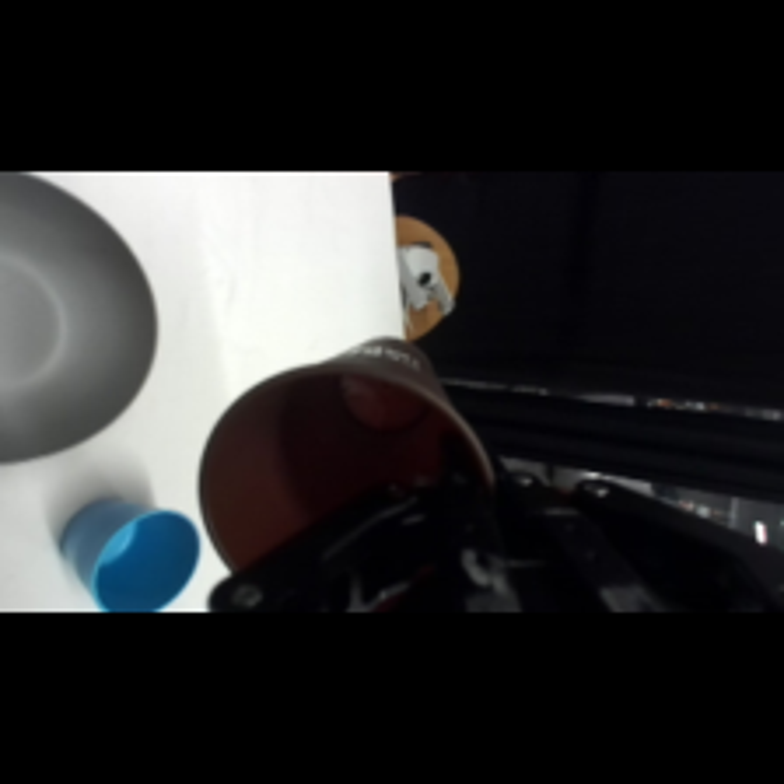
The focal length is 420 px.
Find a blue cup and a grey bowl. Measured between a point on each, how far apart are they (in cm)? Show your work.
Blue cup: pixel (127, 558), depth: about 35.4 cm
Grey bowl: pixel (78, 309), depth: about 31.0 cm
Offset in the image plane: about 19.9 cm
Depth offset = 35.4 - 31.0 = 4.4 cm
Distance = sqrt(offset in the image plane^2 + depth offset^2) = sqrt(19.9^2 + 4.4^2) = 20.4 cm
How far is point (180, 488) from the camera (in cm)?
39.9
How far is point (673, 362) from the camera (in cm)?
121.6
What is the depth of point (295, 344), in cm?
49.8
